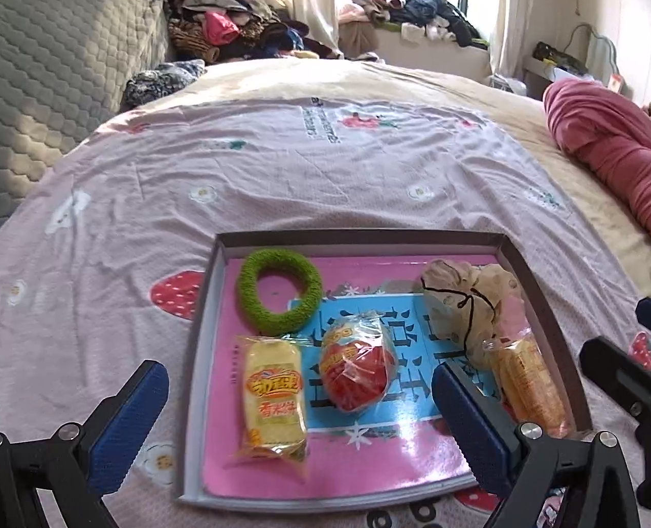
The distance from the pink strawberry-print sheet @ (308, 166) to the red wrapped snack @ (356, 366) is 0.309 meters.
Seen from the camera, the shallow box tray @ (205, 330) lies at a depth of 0.226 meters.
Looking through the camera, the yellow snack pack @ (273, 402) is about 0.181 meters away.
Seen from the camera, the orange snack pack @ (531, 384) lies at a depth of 0.185 meters.
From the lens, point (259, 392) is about 0.184 meters away.
